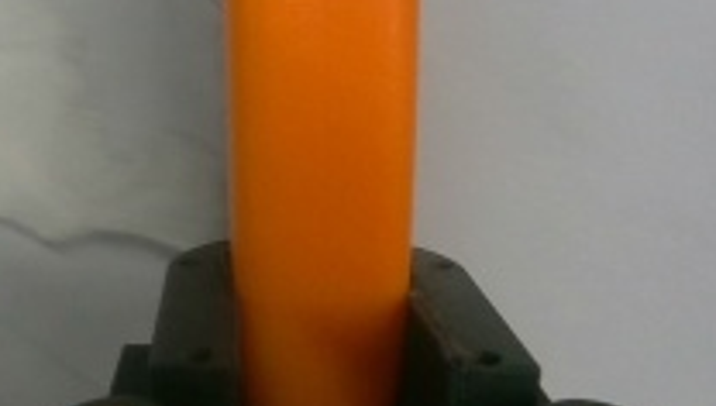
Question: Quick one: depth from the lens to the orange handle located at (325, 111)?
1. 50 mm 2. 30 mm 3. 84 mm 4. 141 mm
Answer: 3. 84 mm

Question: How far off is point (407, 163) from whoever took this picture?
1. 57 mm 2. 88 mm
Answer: 2. 88 mm

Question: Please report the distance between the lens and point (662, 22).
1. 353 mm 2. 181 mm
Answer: 2. 181 mm

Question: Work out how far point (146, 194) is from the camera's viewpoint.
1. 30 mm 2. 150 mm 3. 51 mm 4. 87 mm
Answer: 2. 150 mm

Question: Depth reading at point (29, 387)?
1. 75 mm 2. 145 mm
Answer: 2. 145 mm

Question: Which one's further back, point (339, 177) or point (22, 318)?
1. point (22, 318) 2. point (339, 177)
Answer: 1. point (22, 318)

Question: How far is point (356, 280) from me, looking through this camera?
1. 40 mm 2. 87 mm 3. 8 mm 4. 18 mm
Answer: 2. 87 mm

